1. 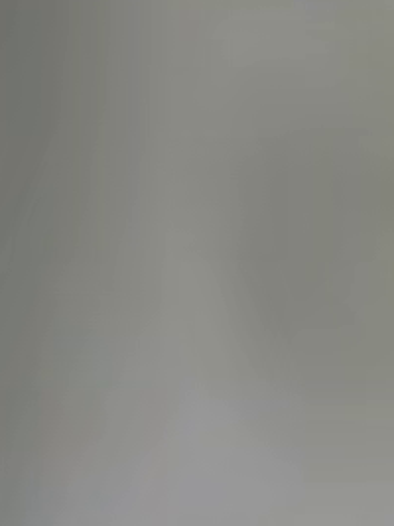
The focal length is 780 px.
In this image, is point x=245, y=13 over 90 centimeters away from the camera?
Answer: Nope.
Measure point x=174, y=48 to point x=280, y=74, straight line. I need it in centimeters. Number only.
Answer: 6.4
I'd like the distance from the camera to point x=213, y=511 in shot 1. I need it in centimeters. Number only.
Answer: 35.5
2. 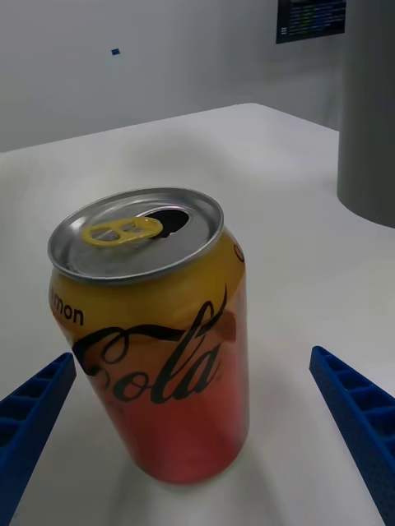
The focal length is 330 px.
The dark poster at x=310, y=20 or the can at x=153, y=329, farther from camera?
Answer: dark poster
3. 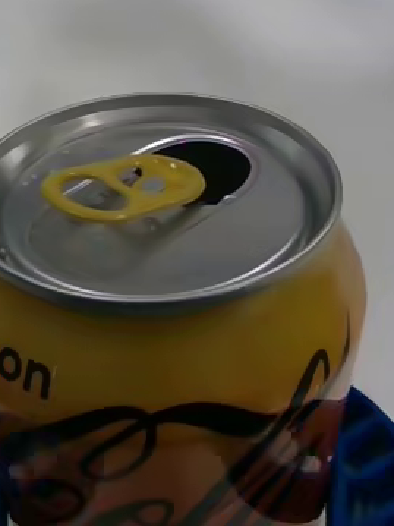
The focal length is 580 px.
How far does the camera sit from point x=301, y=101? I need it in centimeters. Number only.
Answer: 35.5
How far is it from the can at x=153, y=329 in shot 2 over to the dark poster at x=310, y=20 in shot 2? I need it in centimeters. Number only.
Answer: 148.2
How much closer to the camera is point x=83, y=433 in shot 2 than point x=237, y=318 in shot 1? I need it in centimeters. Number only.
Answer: 22.4
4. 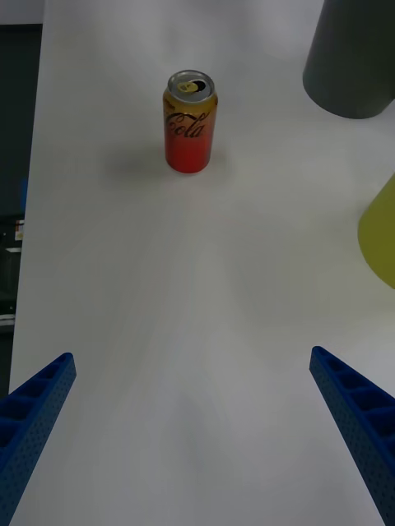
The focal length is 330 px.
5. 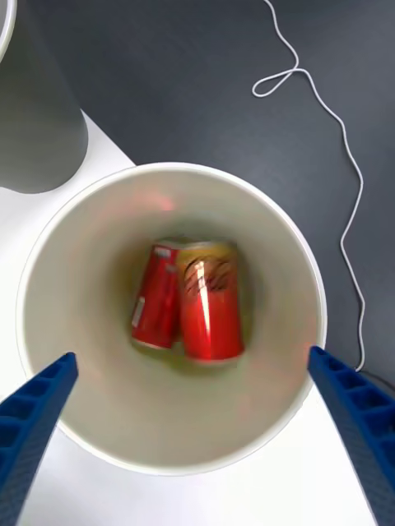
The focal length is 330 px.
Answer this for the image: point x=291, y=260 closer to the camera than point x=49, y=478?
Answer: Yep.
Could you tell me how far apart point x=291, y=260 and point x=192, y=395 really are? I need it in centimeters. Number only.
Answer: 15.0
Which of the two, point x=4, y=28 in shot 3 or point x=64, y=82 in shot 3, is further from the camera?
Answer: point x=4, y=28 in shot 3
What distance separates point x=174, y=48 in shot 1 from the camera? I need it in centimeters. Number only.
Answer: 45.9
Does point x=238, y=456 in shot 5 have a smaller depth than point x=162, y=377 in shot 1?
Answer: Yep.
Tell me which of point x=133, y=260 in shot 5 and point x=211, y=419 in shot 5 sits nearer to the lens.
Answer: point x=211, y=419 in shot 5
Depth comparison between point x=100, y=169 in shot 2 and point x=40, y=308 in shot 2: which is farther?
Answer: point x=100, y=169 in shot 2
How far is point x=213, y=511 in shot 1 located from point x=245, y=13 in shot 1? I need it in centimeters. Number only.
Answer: 29.2
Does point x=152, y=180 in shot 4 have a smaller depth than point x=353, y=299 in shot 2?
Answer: Nope.
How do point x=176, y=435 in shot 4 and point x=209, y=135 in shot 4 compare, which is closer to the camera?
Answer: point x=176, y=435 in shot 4
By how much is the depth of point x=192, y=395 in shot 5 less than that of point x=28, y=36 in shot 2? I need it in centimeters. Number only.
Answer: 81.8
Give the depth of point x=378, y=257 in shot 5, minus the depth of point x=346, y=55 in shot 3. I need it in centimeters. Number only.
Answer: 6.5
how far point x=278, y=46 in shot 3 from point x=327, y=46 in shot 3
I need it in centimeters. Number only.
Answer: 3.5
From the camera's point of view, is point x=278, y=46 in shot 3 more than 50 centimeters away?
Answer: Nope.
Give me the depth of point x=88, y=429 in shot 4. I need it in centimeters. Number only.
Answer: 31.9
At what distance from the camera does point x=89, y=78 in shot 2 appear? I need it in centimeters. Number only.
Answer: 122.9
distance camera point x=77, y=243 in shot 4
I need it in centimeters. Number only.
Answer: 39.8
